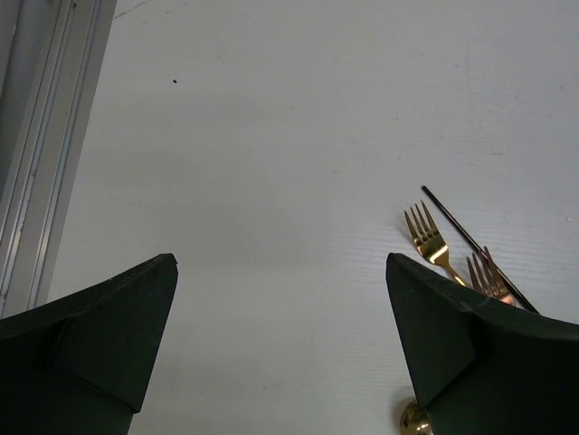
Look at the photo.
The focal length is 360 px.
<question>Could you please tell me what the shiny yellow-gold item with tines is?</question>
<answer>A fork</answer>
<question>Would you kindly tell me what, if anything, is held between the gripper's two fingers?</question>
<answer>Nothing appears to be held between the gripper's fingers.</answer>
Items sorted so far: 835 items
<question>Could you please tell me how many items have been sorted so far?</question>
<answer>835 items</answer>
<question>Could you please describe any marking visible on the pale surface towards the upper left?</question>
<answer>There is a small dark speck on the pale surface there.</answer>
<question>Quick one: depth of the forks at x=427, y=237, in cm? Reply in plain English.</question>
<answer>The range from the camera to the forks at x=427, y=237 is 30.3 cm.</answer>
